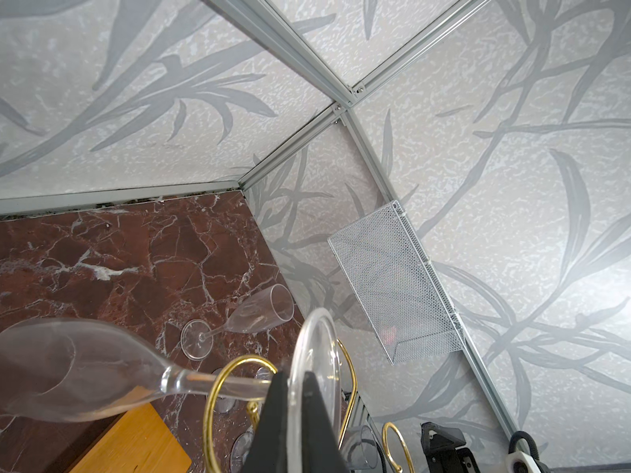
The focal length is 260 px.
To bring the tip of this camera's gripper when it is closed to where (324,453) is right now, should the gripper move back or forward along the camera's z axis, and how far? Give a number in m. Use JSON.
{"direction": "back", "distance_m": 0.031}

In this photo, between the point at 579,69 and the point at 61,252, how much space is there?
951 millimetres

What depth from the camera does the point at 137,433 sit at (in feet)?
1.090

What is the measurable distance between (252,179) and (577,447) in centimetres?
105.3

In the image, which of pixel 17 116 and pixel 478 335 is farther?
pixel 478 335

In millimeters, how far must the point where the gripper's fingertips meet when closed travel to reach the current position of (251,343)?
537

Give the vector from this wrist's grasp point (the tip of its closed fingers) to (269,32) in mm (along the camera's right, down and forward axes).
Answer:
(-47, -273, 212)

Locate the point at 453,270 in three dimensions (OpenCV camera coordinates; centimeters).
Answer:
(34.6, 8.2, 70.4)

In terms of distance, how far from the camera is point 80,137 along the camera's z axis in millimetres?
329

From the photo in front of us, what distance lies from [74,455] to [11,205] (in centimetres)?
31.4

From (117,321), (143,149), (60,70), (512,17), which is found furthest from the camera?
(512,17)

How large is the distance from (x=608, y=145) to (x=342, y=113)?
1.746 feet

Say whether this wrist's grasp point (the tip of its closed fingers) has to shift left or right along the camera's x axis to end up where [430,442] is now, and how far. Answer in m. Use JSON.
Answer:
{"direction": "right", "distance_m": 0.189}

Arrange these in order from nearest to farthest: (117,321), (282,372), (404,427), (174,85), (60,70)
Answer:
(282,372) → (60,70) → (174,85) → (117,321) → (404,427)

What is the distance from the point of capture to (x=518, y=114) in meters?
0.596

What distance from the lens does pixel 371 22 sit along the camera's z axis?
1.551 feet

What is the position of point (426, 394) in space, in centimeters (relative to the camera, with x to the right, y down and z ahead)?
(31.8, 42.8, 79.7)

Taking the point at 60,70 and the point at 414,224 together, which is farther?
the point at 414,224

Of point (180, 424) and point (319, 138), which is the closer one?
point (180, 424)

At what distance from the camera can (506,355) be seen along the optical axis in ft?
2.300

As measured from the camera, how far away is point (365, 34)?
0.497m

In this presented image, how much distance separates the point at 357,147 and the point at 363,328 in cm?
49.3

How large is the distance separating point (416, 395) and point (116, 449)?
76.0 centimetres

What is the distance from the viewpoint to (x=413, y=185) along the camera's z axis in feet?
2.278

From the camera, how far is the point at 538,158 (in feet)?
1.970

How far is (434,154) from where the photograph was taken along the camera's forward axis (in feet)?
2.177

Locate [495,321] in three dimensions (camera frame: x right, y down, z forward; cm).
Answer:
(44.1, 19.6, 69.3)
